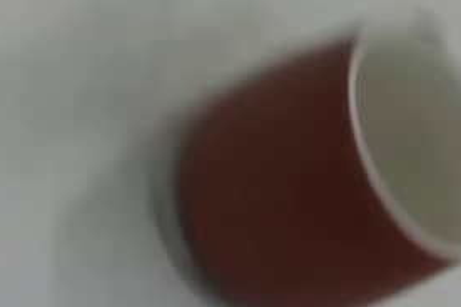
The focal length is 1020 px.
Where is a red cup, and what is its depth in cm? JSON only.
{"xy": [336, 181], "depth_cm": 31.5}
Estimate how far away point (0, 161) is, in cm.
32.9
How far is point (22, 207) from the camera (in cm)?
33.0
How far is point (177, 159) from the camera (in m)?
0.377
